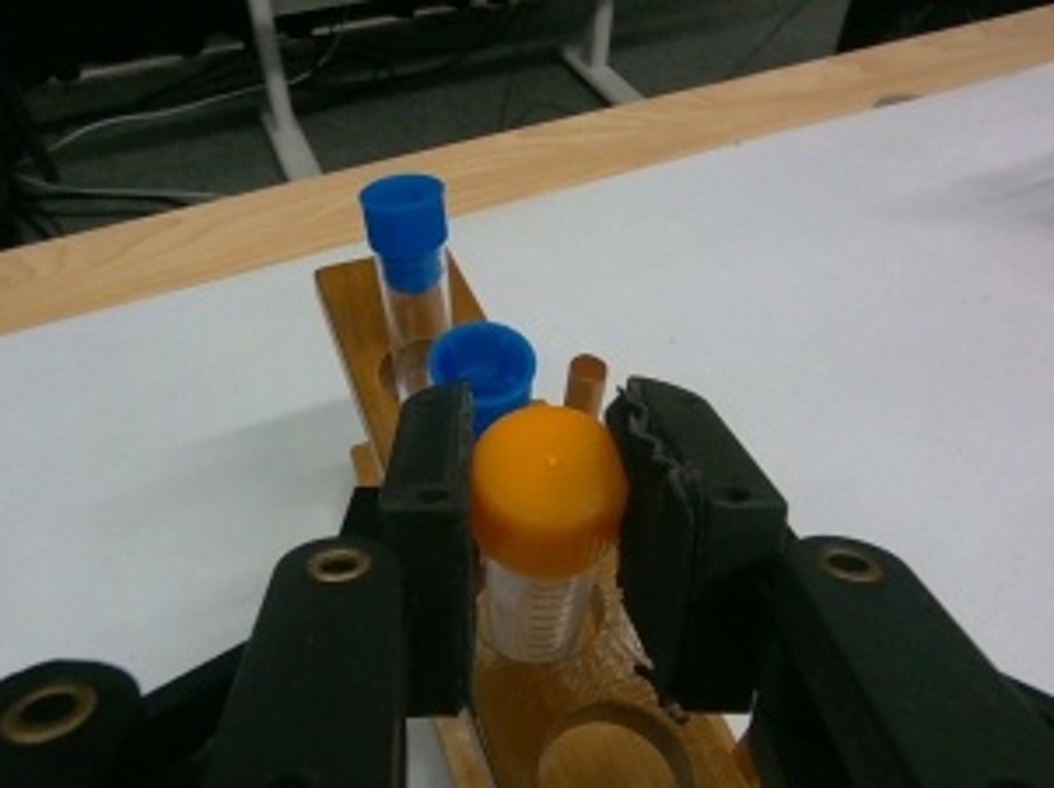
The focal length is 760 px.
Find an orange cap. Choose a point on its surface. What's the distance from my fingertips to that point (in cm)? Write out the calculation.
Where the fingertips would meet: pixel (541, 471), depth ~ 11.4 cm
Orange cap: pixel (544, 464), depth ~ 8.6 cm
Forward = object depth - fingertip depth = 8.6 - 11.4 = -2.8 cm
Right of the fingertips ~ -0.2 cm
Down from the fingertips ~ -0.3 cm
Straight-line distance = sqrt(forward**2 + right**2 + down**2) = sqrt((-2.8)**2 + (-0.2)**2 + (-0.3)**2) = 2.8 cm
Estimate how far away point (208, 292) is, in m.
0.32
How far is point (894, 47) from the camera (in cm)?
52.7
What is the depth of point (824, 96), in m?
0.48
